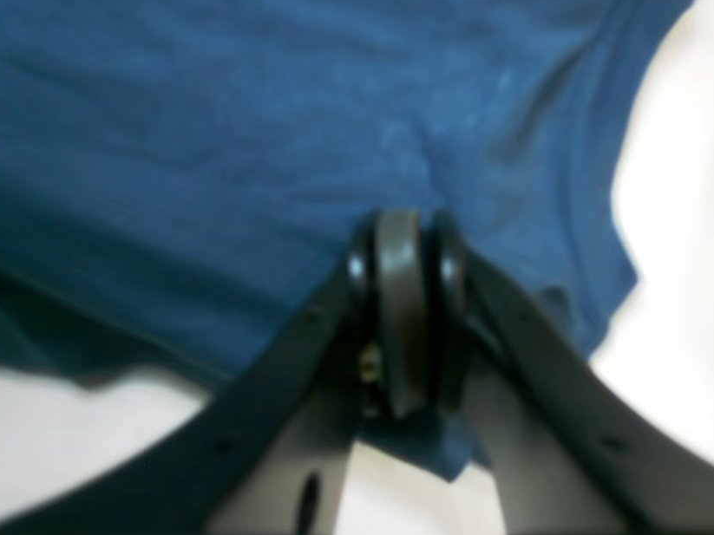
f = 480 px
range to the spot at 31,462 - 0.184 m
estimated depth of the spot at 145,406 - 0.187 m
direct distance the spot at 657,212–the spot at 39,446 - 0.261 m
the spot at 659,75 to the spot at 145,406 dist - 0.255 m
estimated depth of the spot at 659,75 - 0.199 m
camera depth of the spot at 649,317 - 0.190 m
the spot at 39,446 camera depth - 0.185 m
